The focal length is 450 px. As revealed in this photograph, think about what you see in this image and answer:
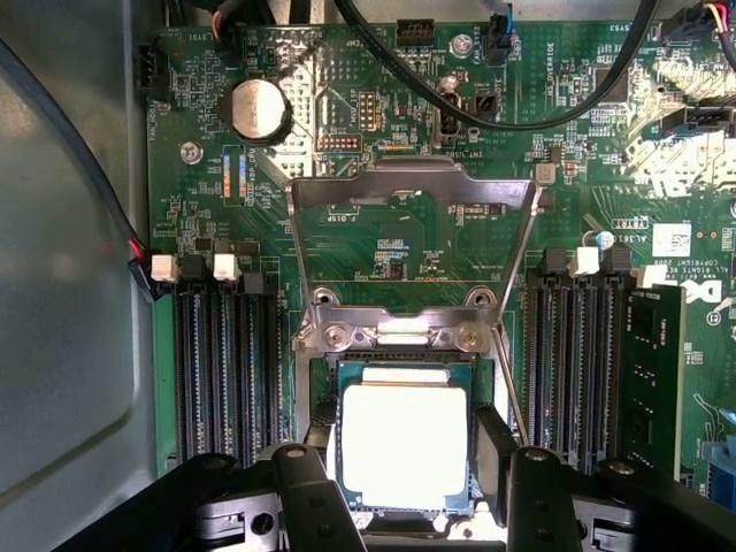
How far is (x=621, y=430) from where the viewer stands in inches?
6.11

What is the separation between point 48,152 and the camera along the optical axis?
11.6 centimetres

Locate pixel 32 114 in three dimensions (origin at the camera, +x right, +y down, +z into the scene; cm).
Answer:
(-8.3, -4.1, 11.0)

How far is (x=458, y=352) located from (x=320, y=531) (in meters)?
0.095

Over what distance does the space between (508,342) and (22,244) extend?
0.146 metres

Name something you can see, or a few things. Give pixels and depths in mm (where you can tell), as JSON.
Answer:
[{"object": "green motherboard", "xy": [380, 247], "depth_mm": 161}, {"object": "cpu", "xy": [404, 445], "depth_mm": 155}, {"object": "dark square socket", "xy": [326, 412]}]

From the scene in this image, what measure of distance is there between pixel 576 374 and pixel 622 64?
10.2 centimetres

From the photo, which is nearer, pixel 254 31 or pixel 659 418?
pixel 659 418

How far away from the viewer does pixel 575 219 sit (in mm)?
158

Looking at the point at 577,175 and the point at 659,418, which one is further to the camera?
the point at 577,175

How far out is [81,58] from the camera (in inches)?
5.03

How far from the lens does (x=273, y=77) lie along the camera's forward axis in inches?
6.22

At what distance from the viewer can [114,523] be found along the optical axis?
0.075m

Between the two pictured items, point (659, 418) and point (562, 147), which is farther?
point (562, 147)

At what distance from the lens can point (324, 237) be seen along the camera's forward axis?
0.528 ft

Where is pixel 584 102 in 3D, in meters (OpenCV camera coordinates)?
(0.069, -0.056, 0.142)

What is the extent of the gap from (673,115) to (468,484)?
0.145 metres

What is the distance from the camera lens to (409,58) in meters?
0.156
